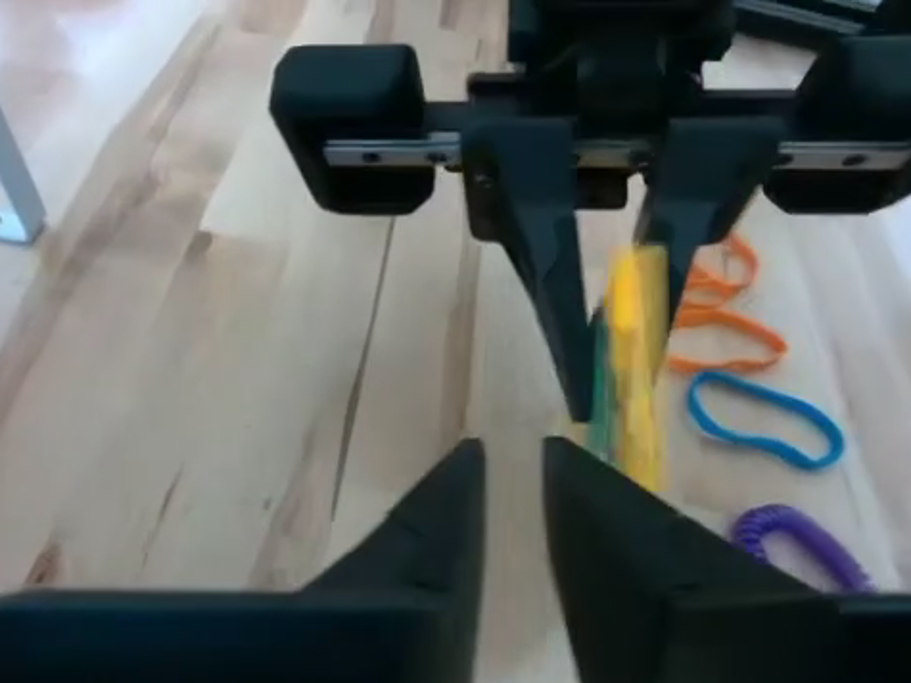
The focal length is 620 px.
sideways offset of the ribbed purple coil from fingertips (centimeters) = right 11.1
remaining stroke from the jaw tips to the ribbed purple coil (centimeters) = 10.7
